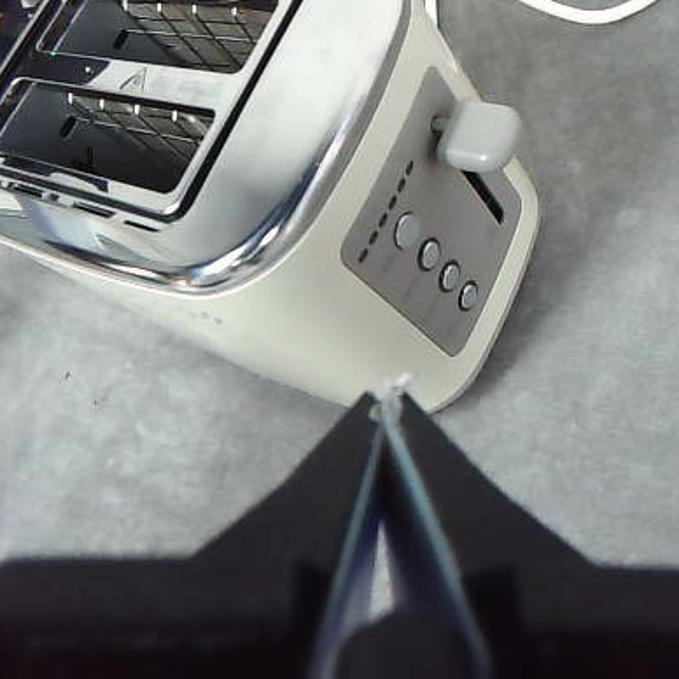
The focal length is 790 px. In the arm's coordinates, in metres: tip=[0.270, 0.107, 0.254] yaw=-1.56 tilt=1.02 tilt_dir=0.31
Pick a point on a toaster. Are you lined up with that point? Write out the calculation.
Toaster: pixel (231, 132)
Going straight down, the gripper lands at: (649, 621)
Gap right in the image ≈ -0.090 m
Gap up in the image ≈ 0.139 m
Image right, in the arm's axes = (cos(yaw), sin(yaw)) = (cos(-1.56), sin(-1.56)) = (0.011, -1.000)
Image up, in the arm's axes = (-sin(yaw), cos(yaw)) = (1.000, 0.011)
Move = gap right × image right + gap up × image up = -0.090 × (0.011, -1.000) + 0.139 × (1.000, 0.011) = (0.138, 0.092) m
Goal = tip + move = (0.270, 0.107) + (0.138, 0.092) = (0.408, 0.199) m
Distance to move = √(0.138² + 0.092²) = 0.166 m
Lined up (within 0.02 m)? 0.166 ≥ 0.02, so no
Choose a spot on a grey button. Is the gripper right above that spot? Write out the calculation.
Grey button: pixel (469, 294)
Going straight down, the gripper lands at: (649, 621)
Gap right in the image ≈ -0.045 m
Gap up in the image ≈ 0.125 m
Image right, in the arm's axes = (cos(yaw), sin(yaw)) = (cos(-1.56), sin(-1.56)) = (0.011, -1.000)
Image up, in the arm's axes = (-sin(yaw), cos(yaw)) = (1.000, 0.011)
Move = gap right × image right + gap up × image up = -0.045 × (0.011, -1.000) + 0.125 × (1.000, 0.011) = (0.125, 0.046) m
Goal = tip + move = (0.270, 0.107) + (0.125, 0.046) = (0.395, 0.153) m
Distance to move = √(0.125² + 0.046²) = 0.133 m
Lined up (within 0.02 m)? 0.133 ≥ 0.02, so no
